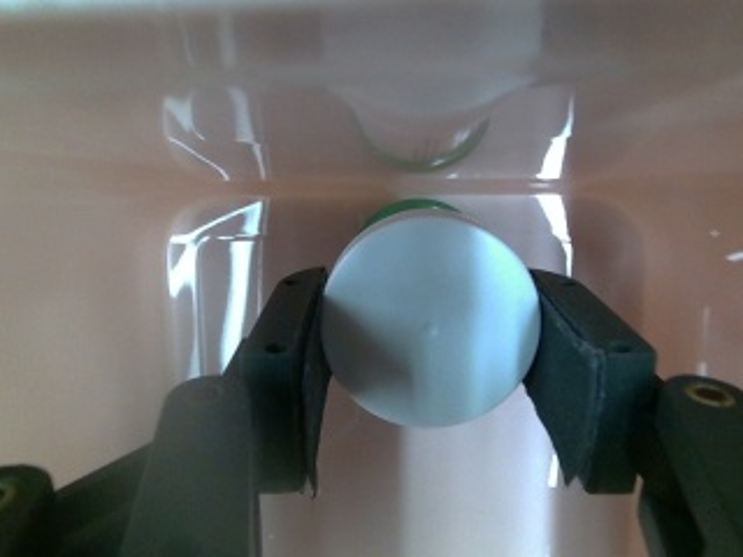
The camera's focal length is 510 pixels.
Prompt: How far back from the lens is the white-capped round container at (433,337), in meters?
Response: 0.086

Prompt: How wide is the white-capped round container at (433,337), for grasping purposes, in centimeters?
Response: 3.7

